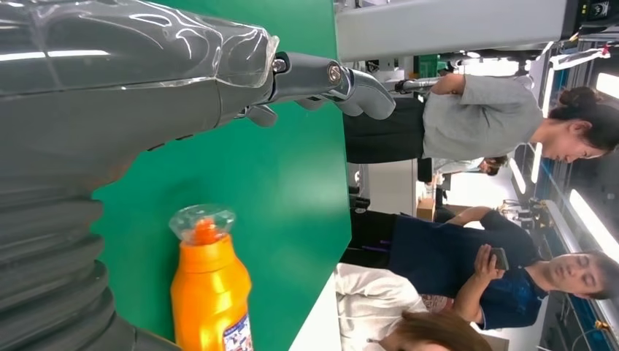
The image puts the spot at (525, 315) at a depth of 1.2 m.
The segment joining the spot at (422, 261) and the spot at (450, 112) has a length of 0.6 m.
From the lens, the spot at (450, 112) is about 1.1 m away.
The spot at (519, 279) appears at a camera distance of 1.2 m.
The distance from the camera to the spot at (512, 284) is 1.2 m.
